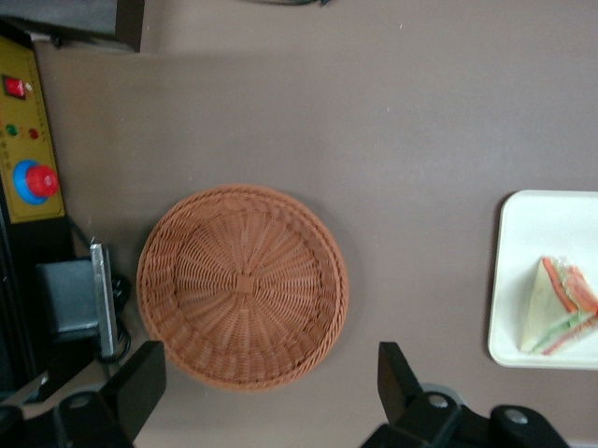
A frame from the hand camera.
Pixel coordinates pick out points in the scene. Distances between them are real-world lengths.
how far is it the spot at (464,289) to the spot at (261,239)
Round it. 0.31 m
Estimate how far from the lens the spot at (100,82) is. Round it. 0.52 m
I'd like the distance from the camera to the spot at (144,385). Round it. 0.13 m
what is distance of the spot at (261,239) to the camera
Round it. 0.52 m
How much distance separates the camera from the spot at (464,289)? Round it. 0.54 m
If I drew a straight line from the spot at (568,175) to the spot at (321,31), how long would it be? Round it. 0.41 m
From this vantage point, how far off is the spot at (568,175)? Round it. 0.52 m
